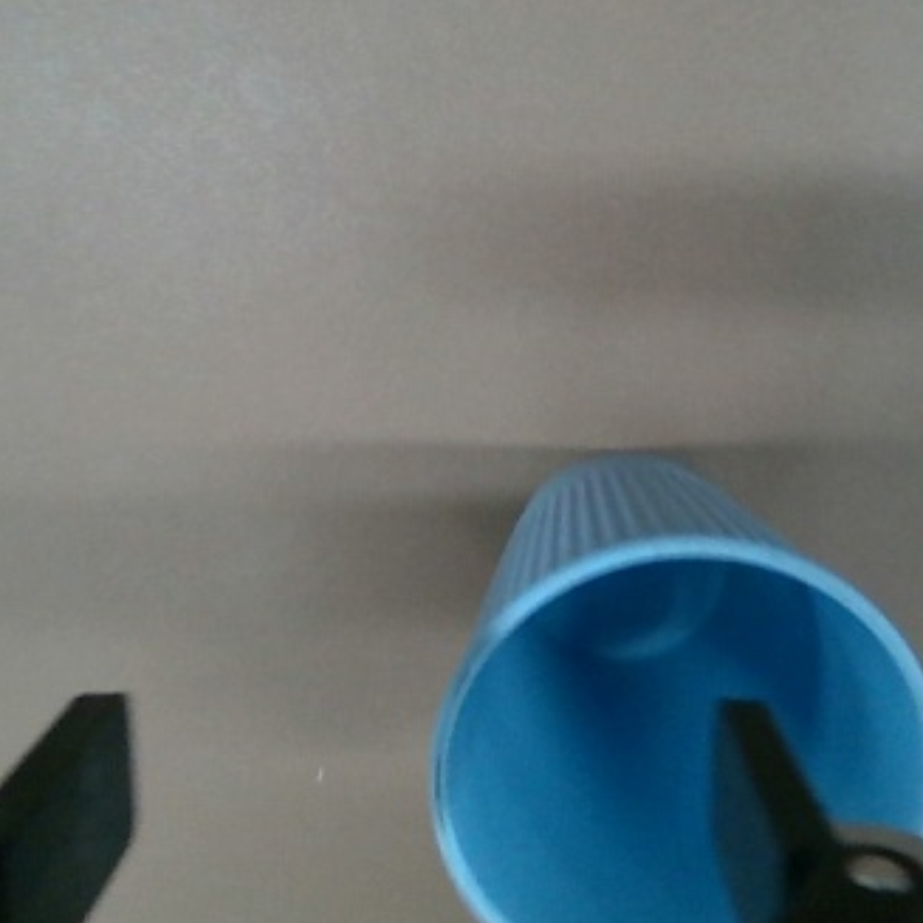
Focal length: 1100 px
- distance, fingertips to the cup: 4.8 inches
